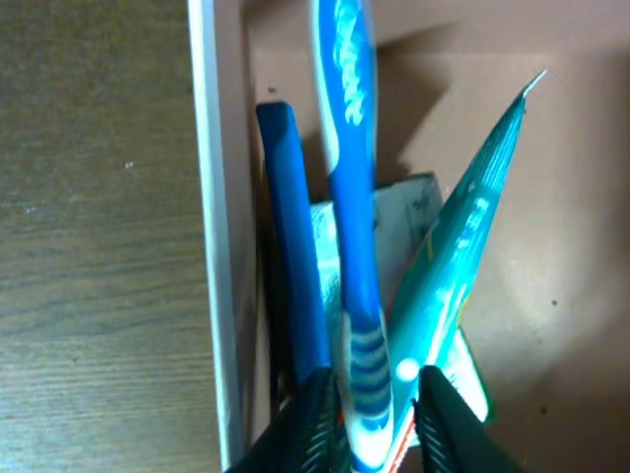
Q: Does the blue toothbrush at pixel (276, 116) lie closer than 44 millimetres to the tips of the claw? Reply YES or NO.
A: NO
